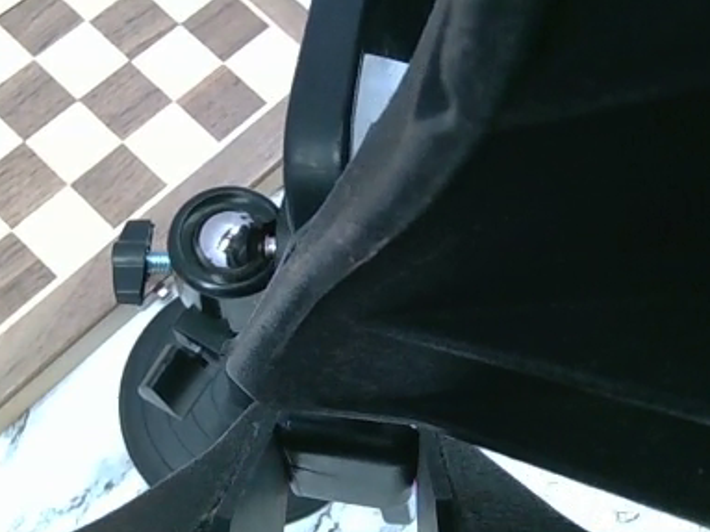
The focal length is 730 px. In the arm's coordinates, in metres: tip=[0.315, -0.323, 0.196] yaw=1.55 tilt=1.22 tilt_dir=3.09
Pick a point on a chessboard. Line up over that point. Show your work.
Chessboard: pixel (36, 56)
Going straight down, the gripper lands at: (353, 411)
Offset right in the picture ≈ -0.142 m
Offset up in the picture ≈ 0.194 m
Picture right, in the arm's axes = (cos(yaw), sin(yaw)) = (cos(1.55), sin(1.55)) = (0.021, 1.000)
Picture up, in the arm's axes = (-sin(yaw), cos(yaw)) = (-1.000, 0.021)
Move = offset right * picture right + offset up * picture up = -0.142 * (0.021, 1.000) + 0.194 * (-1.000, 0.021) = (-0.197, -0.138) m
Target = tip + move = (0.315, -0.323) + (-0.197, -0.138) = (0.118, -0.461) m
Distance to move = sqrt((-0.197)^2 + (-0.138)^2) = 0.241 m
Lined up already (within 0.02 m)? 0.241 >= 0.02, so no
